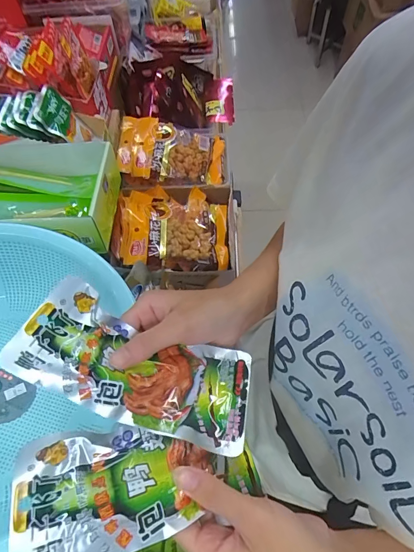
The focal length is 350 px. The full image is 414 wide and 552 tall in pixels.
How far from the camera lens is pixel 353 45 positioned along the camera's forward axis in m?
2.153

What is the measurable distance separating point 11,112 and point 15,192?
0.116m

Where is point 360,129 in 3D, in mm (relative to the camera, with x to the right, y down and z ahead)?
(105, -100, 238)

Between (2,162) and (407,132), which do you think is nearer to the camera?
(407,132)

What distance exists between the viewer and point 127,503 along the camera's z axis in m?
0.235

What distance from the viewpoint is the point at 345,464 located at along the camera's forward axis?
286 millimetres

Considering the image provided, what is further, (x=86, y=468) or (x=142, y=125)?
(x=142, y=125)

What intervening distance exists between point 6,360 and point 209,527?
0.187 m

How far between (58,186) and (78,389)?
1.076 feet

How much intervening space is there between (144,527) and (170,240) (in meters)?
0.369

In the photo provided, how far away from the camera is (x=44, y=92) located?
1.573 ft

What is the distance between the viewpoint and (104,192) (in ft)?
1.479

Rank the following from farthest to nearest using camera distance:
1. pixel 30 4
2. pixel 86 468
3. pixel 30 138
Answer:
pixel 30 4, pixel 30 138, pixel 86 468

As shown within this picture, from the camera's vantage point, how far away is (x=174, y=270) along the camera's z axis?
0.525 metres

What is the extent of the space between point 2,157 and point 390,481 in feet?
1.894

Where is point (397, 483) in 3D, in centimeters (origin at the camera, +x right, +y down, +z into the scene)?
(12.4, 13.5, 22.8)

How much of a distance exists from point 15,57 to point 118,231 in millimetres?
279

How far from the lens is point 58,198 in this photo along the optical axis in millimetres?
454

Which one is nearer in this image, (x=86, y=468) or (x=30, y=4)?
(x=86, y=468)

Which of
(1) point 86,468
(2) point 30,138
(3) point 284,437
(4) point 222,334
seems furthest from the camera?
(2) point 30,138

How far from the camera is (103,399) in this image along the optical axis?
0.255 m

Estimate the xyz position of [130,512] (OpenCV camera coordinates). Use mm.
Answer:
(-51, 158, 234)

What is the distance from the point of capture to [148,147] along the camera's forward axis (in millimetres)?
597
